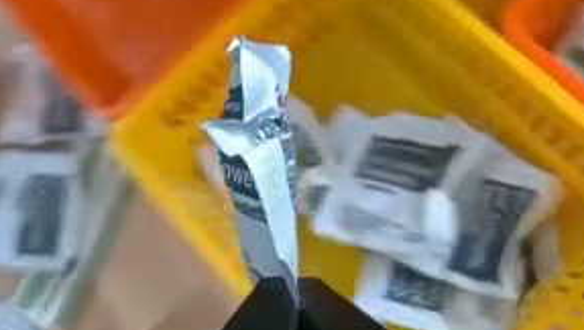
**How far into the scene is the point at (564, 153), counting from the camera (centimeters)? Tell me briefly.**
Depth: 22 centimeters.

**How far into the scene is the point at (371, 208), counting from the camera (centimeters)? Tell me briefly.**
It's roughly 23 centimeters from the lens.

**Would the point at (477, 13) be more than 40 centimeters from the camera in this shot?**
nope

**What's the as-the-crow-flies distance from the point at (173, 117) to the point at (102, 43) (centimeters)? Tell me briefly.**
It comes to 8 centimeters.

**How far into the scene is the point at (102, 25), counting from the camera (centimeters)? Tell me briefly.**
Roughly 29 centimeters.

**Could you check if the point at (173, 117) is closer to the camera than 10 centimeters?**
nope

